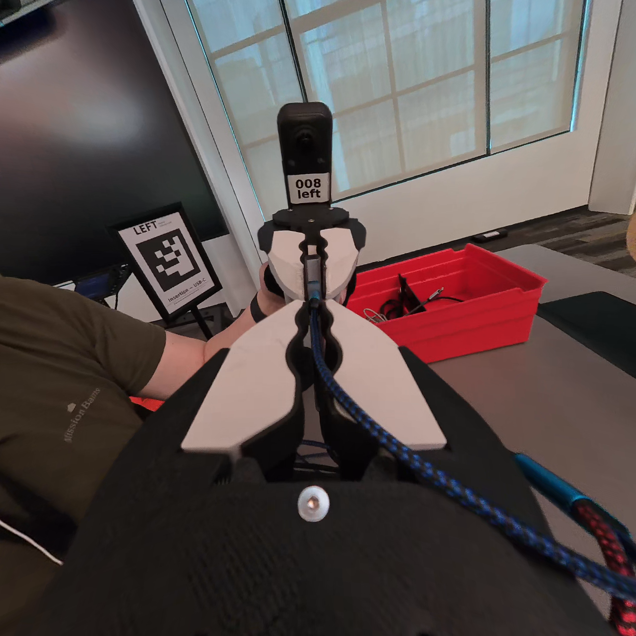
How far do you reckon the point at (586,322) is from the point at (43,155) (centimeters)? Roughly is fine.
201 centimeters

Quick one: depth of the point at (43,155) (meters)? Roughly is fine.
1.23 meters

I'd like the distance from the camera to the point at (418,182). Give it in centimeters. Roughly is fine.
260 centimeters

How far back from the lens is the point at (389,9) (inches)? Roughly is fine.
83 inches

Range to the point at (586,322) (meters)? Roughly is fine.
0.40 meters

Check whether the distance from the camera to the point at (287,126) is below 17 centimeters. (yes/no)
No

